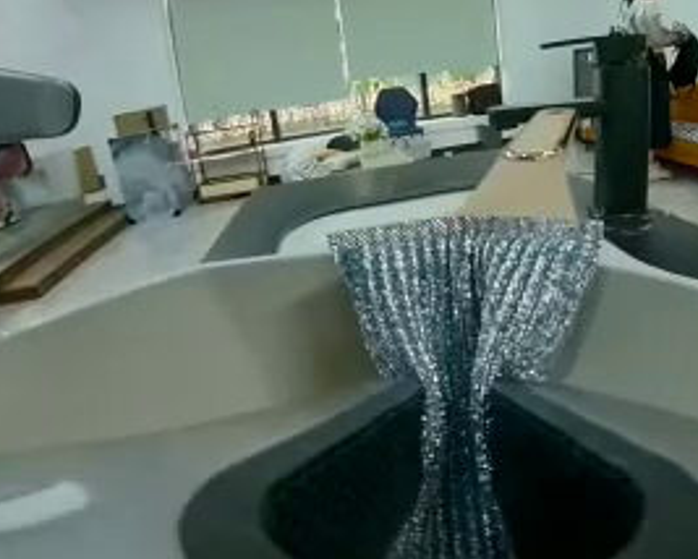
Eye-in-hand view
closest between point column 270, row 165 and point column 675, row 259	point column 675, row 259
foreground pick, point column 524, row 118 vs point column 401, row 267	point column 401, row 267
depth of point column 215, row 69	3.70 m
range point column 129, row 50 to point column 675, row 259	4.66 m
camera range to point column 129, row 50	3.49 m
dist point column 338, row 84 to point column 215, row 69	1.28 m
point column 338, row 84 depth (from camera)	3.86 m
point-to-point distance point column 524, row 118–point column 270, row 165	3.89 m
